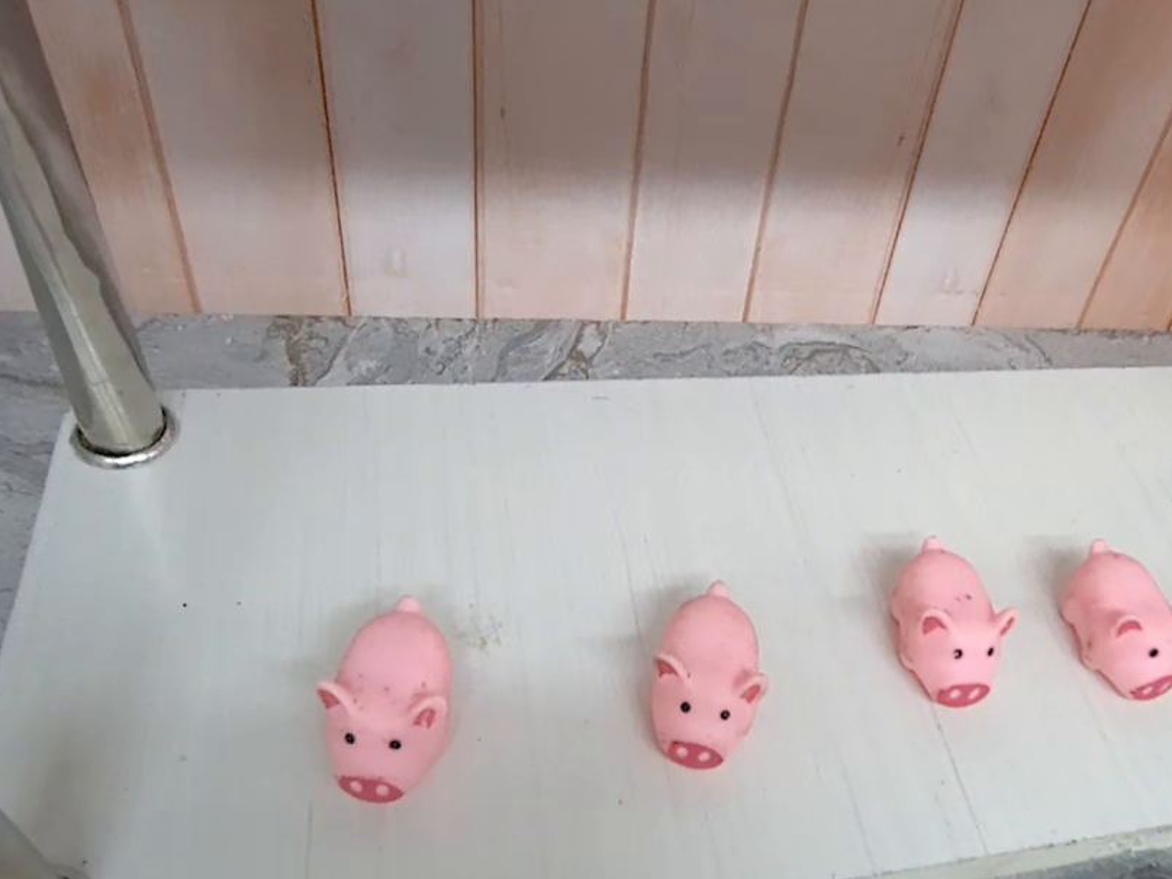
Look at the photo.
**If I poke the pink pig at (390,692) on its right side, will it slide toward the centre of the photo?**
no

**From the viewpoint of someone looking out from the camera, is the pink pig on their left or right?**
left

